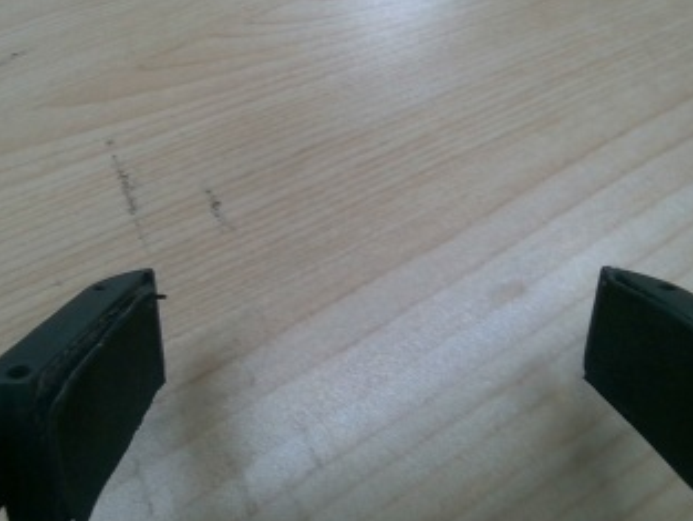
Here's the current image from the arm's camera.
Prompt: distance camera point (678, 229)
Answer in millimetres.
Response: 126 mm.

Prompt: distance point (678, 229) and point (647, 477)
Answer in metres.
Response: 0.063 m.

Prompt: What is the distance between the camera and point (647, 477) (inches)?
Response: 4.0 in.

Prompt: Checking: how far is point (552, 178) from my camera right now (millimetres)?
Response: 134 mm.

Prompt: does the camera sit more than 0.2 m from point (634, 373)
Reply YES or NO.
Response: NO.

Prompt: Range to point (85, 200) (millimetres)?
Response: 133 mm.

